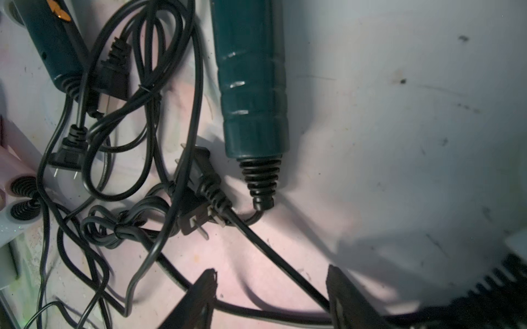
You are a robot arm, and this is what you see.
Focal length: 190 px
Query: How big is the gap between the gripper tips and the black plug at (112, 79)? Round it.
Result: 17 centimeters, roughly.
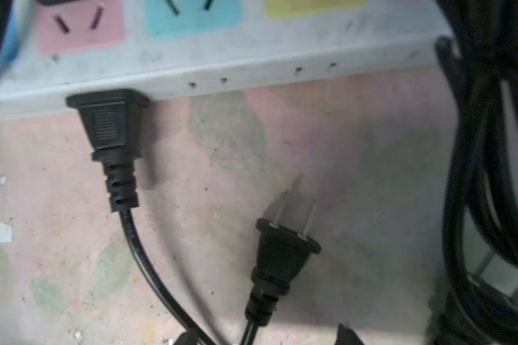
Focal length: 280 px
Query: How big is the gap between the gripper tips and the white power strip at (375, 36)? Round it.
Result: 10 centimeters, roughly.
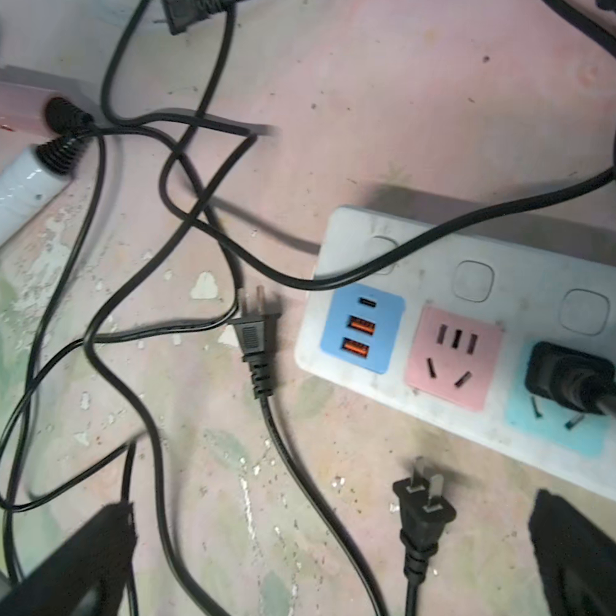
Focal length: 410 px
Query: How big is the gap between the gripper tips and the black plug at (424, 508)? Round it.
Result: 11 centimeters, roughly.
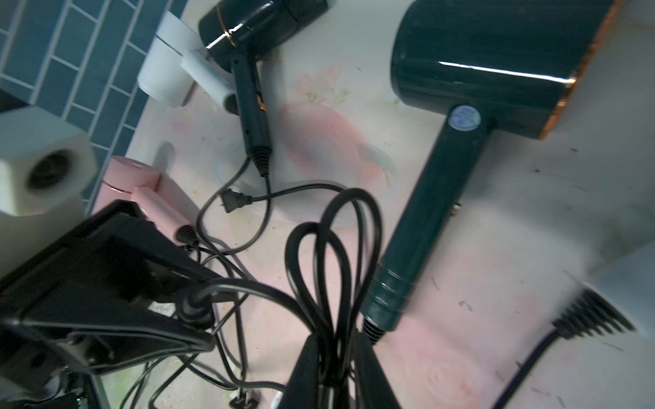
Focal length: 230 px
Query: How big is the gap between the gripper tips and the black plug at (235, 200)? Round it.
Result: 24 centimeters, roughly.
